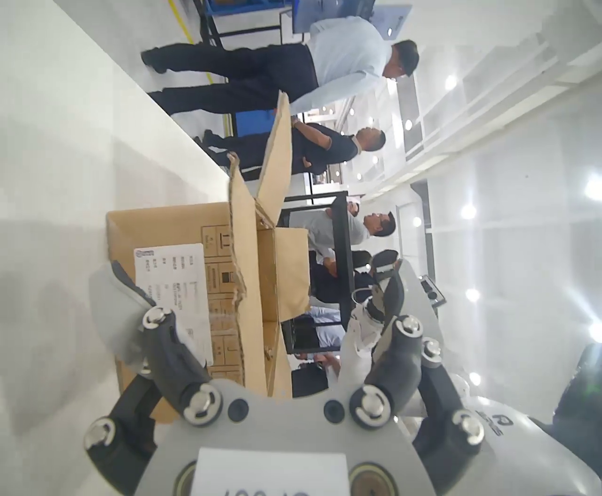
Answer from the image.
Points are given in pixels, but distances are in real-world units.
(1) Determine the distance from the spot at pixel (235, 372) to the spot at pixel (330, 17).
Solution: My estimate is 317 cm.
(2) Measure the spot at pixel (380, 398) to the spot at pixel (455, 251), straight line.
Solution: About 584 cm apart.
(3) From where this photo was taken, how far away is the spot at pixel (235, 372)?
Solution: Somewhere near 23 cm.
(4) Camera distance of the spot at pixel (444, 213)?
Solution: Close to 493 cm.
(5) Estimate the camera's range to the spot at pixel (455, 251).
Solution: Roughly 469 cm from the viewpoint.
